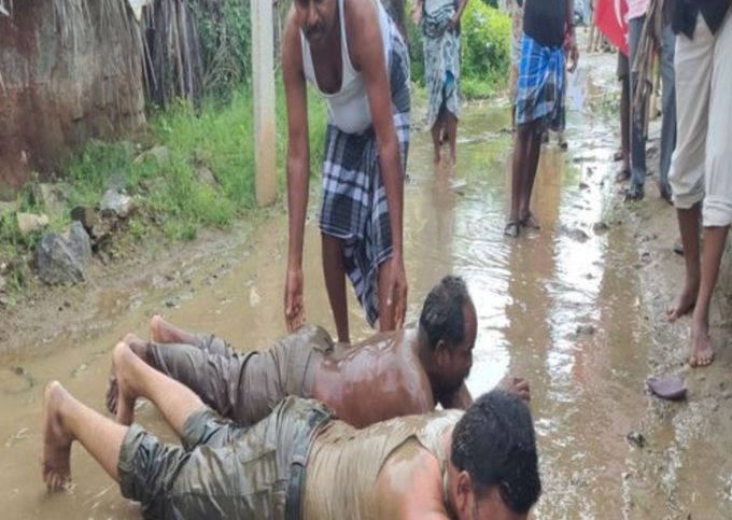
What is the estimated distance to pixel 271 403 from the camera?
2.97m

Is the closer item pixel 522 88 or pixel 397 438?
pixel 397 438

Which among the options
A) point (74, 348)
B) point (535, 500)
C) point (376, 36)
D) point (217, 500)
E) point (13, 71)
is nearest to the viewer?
point (535, 500)

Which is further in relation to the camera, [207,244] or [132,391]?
[207,244]

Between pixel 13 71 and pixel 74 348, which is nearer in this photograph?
pixel 74 348

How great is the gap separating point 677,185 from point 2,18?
3591 millimetres

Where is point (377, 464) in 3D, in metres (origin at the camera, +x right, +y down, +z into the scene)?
(0.03, 0.47, 2.15)

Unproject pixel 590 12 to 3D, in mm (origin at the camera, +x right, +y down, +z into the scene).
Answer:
(5162, -5692, 21475)

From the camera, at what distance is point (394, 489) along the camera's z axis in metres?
2.04

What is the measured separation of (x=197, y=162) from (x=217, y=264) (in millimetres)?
1281

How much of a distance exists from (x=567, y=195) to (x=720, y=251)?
3.22m

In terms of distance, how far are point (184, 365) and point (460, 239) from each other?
8.86 feet

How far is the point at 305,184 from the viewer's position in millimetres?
3387

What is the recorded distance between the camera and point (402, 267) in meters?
3.14

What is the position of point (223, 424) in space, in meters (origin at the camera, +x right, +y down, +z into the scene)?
(-0.42, 0.48, 2.72)

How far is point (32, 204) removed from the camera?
16.1ft

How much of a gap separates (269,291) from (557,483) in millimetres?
2113

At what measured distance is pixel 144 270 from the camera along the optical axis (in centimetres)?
475

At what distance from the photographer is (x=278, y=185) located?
20.3 feet

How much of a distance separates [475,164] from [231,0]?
92.7 inches

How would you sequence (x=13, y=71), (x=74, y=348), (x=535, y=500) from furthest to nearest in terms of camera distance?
(x=13, y=71) > (x=74, y=348) > (x=535, y=500)

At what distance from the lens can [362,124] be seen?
10.7 feet

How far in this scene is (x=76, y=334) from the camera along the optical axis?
403cm
